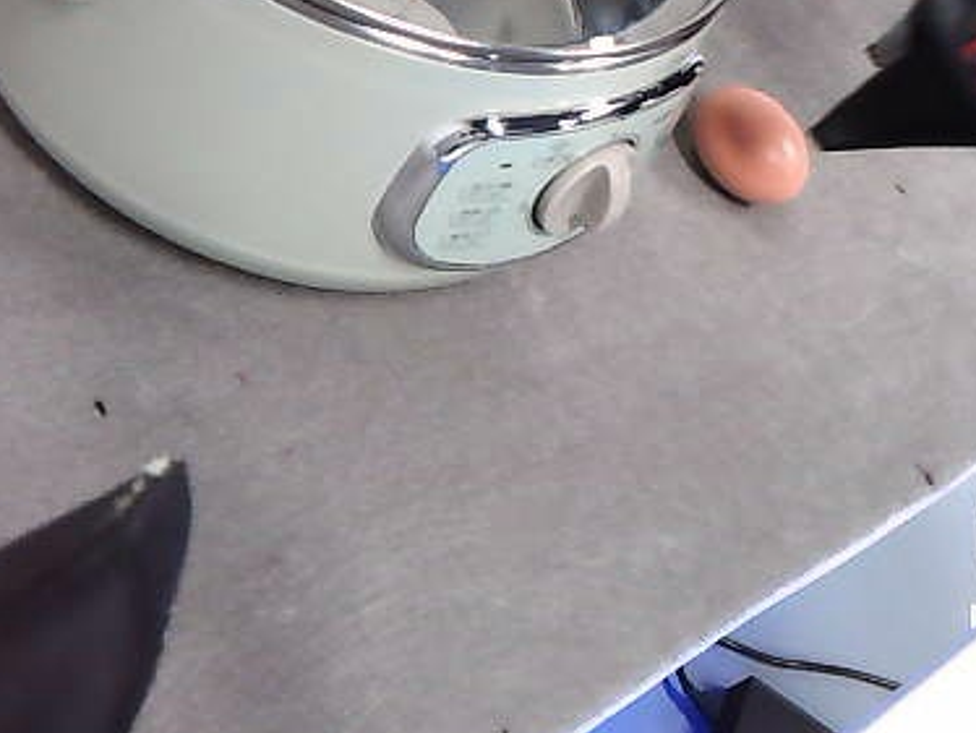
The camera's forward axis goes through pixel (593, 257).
From the gripper's fingertips, what is the position of the reddish-brown egg, in cm? Axes: x right, y up, z forward.
7.0, 7.7, 39.1
